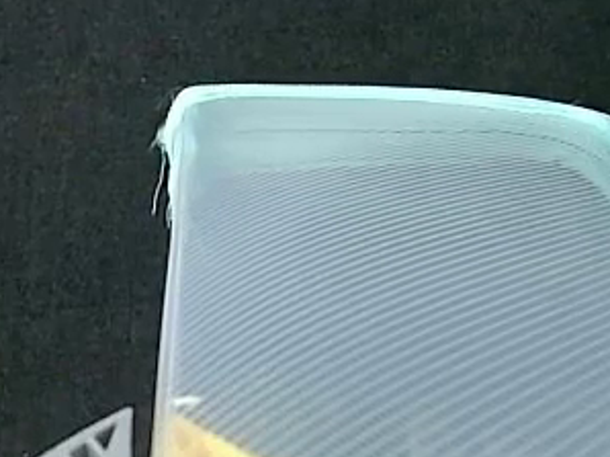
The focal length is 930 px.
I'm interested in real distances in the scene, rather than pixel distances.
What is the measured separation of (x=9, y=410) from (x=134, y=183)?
0.209 feet

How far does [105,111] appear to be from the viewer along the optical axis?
0.228 m

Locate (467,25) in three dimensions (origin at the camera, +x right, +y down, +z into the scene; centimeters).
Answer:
(3.9, -5.0, 24.0)

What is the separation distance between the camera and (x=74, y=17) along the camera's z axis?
0.229 m

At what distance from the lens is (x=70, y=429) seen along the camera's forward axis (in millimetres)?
220

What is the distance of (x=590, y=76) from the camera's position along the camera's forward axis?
0.797ft

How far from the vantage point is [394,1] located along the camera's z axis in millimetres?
239

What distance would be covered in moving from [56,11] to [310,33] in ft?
0.206

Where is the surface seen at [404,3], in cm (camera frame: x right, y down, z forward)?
(2.4, -5.5, 23.9)

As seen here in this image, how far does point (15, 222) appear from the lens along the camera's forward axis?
0.733ft

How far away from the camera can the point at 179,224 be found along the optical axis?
8.97 inches

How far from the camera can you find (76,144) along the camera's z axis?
8.92 inches

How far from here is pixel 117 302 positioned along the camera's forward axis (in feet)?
0.737

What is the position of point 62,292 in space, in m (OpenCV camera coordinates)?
(-0.059, 0.015, 0.223)
